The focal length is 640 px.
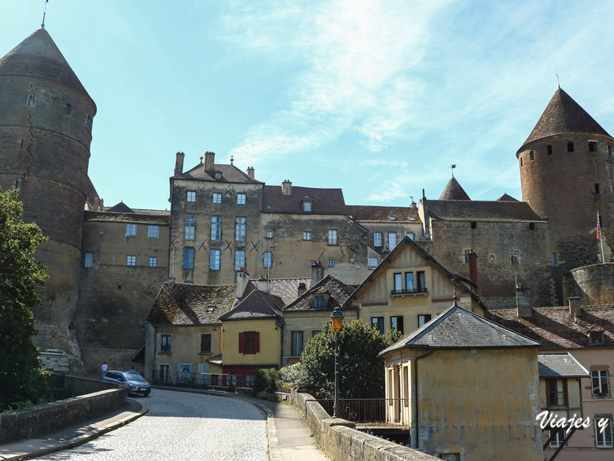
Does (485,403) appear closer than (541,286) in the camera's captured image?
Yes

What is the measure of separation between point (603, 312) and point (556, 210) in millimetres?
24327

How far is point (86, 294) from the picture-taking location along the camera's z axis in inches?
1903

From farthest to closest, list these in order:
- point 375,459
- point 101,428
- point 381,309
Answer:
point 381,309 > point 101,428 > point 375,459

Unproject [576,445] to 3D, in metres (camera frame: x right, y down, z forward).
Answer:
(12.02, 9.59, 28.36)

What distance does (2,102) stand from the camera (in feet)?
147

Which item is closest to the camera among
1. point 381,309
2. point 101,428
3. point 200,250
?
point 101,428

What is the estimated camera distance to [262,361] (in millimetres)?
33934

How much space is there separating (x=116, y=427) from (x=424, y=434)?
8.74m

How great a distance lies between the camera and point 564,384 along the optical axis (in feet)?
86.6

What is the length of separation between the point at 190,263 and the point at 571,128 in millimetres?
33967

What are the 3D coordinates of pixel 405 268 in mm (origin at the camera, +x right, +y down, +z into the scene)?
(4747, 1845, 30918)

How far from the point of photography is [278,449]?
13.5 m

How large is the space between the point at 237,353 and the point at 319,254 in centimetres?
1985

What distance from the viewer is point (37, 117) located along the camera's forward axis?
45.0 m

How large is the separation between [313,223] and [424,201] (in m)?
9.96

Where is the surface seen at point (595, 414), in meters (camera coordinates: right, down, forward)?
(13.03, 8.29, 28.73)

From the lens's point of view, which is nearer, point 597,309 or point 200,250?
point 597,309

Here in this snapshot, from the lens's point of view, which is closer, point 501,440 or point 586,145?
point 501,440

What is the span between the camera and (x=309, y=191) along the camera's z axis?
57824 mm

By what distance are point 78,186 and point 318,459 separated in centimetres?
3999

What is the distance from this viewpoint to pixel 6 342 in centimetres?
2073

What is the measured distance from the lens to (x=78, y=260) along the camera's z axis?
156ft
